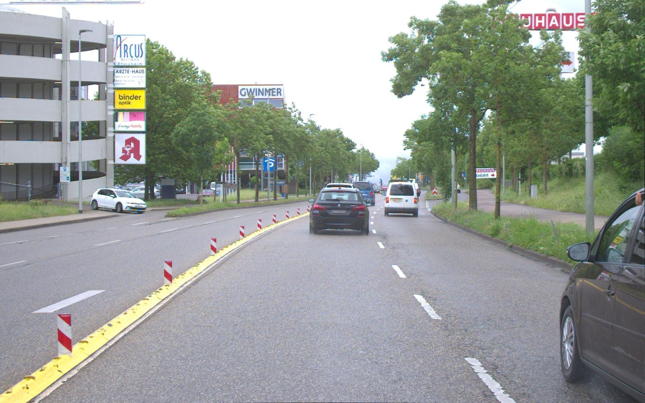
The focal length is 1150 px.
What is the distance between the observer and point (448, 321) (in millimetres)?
13191

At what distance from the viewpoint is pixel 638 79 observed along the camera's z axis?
64.8ft

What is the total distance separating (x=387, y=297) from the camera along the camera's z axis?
628 inches

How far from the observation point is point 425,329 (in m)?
12.4

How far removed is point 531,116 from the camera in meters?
40.2

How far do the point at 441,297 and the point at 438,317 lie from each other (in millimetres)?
2448

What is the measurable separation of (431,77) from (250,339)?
37332mm

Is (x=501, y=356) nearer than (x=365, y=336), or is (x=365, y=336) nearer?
(x=501, y=356)

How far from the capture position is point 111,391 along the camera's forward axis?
28.2 ft

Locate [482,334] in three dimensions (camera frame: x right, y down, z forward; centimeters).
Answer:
(170, 143, 1207)

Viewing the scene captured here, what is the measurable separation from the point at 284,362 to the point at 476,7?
1536 inches

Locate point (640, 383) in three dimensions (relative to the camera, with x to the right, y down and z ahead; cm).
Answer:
(190, 110, 683)

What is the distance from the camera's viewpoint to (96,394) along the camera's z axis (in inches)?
329

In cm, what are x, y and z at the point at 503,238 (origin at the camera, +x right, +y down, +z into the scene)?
(526, 119, 3314)

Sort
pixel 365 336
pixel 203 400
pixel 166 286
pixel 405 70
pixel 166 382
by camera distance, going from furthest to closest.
pixel 405 70
pixel 166 286
pixel 365 336
pixel 166 382
pixel 203 400

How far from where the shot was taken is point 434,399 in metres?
8.29

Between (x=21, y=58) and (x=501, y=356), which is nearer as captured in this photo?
(x=501, y=356)

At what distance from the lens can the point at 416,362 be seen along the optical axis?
33.3 feet

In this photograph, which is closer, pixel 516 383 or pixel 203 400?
pixel 203 400

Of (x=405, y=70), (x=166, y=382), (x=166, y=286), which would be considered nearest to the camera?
(x=166, y=382)

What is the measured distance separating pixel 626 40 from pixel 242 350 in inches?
456

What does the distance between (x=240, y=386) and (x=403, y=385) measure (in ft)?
4.13

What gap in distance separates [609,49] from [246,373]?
12271mm
